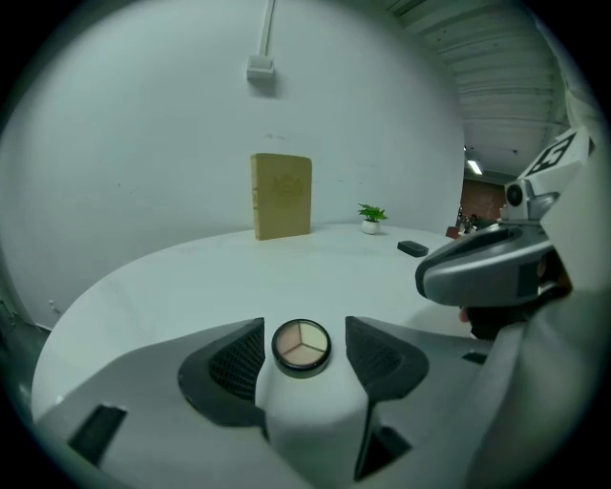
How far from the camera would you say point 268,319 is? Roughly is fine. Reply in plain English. The depth is 15 cm.
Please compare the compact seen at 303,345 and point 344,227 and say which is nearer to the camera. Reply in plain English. The compact seen at 303,345 sits closer.
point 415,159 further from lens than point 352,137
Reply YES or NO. YES
